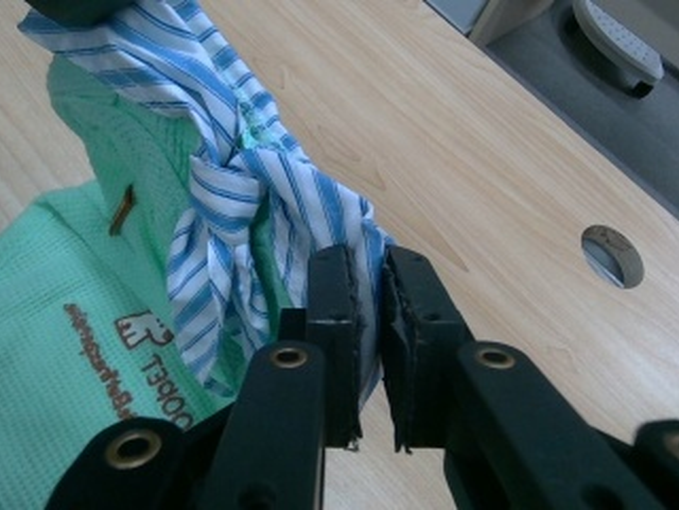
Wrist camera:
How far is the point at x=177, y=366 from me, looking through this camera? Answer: About 20.4 centimeters from the camera.
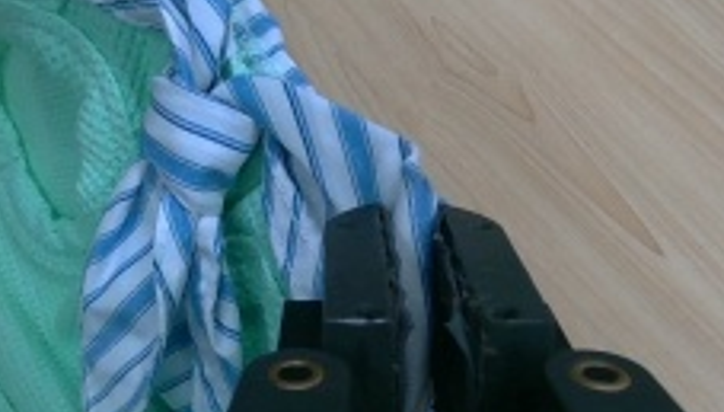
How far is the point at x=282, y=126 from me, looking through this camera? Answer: About 9.6 centimeters from the camera.
